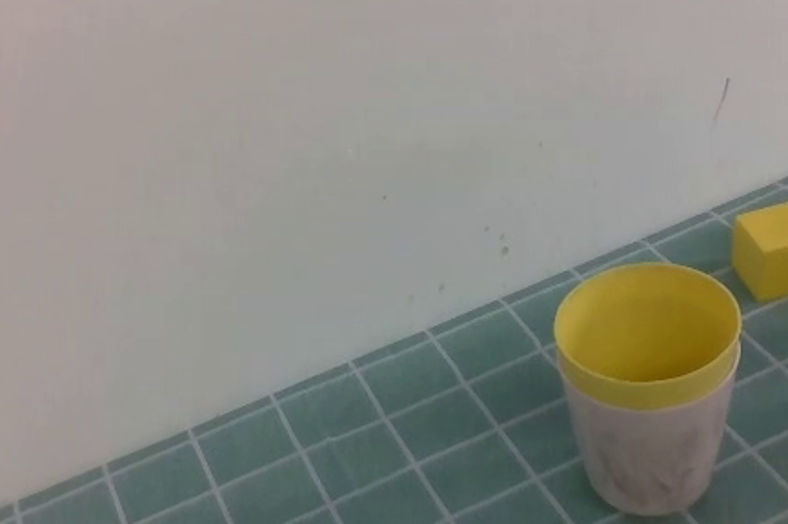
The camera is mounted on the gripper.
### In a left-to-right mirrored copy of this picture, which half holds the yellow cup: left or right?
left

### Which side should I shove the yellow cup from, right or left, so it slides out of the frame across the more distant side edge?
right

